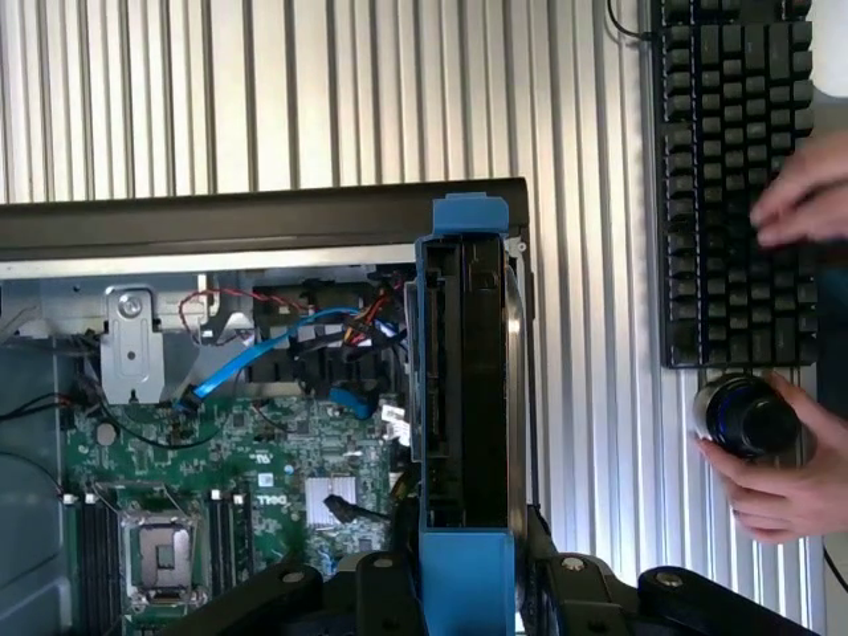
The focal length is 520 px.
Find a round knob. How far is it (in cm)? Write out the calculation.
Pixel: (749, 414)
Opposite edges: (725, 450), (768, 384)
Size in pixels = √((768 − 725)² + (450 − 384)²) = 79 px
True size ≈ 6.5 cm
Distance = focal length × true size / size in pixels = 520 × 6.5 / 79 = 42.8 cm
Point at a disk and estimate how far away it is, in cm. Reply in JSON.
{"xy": [464, 384], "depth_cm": 11.9}
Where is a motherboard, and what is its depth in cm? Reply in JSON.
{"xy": [265, 490], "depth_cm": 46.9}
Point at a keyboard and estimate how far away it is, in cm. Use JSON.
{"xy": [729, 172], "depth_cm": 43.6}
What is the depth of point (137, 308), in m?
0.389
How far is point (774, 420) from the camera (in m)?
0.415
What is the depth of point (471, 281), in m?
0.121
